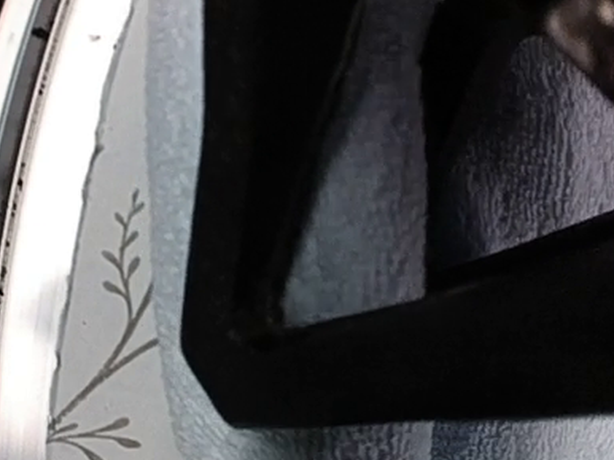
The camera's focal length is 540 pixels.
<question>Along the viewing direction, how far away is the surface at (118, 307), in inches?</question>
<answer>4.0</answer>
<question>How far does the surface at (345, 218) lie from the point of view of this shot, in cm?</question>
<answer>6.9</answer>
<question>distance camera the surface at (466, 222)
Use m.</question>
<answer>0.111</answer>
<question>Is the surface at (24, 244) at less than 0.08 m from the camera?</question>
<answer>No</answer>
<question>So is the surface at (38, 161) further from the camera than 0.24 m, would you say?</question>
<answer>No</answer>
